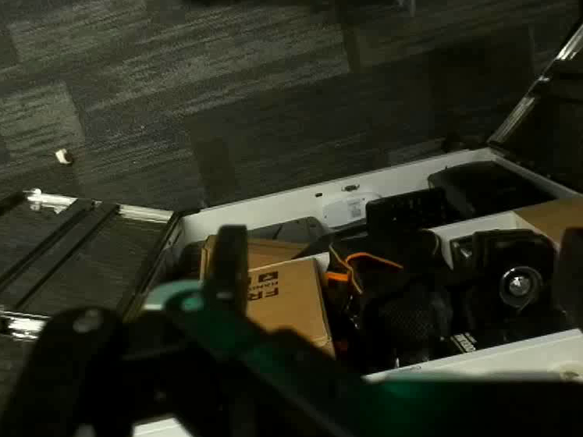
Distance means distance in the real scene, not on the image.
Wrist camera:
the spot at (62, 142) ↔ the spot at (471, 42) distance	1.17 meters
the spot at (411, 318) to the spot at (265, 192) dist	0.90 meters
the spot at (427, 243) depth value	0.99 meters
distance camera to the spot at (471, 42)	1.55 meters
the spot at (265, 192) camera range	1.65 meters
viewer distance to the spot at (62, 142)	1.64 meters
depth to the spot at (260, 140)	1.62 meters
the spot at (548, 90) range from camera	1.38 meters
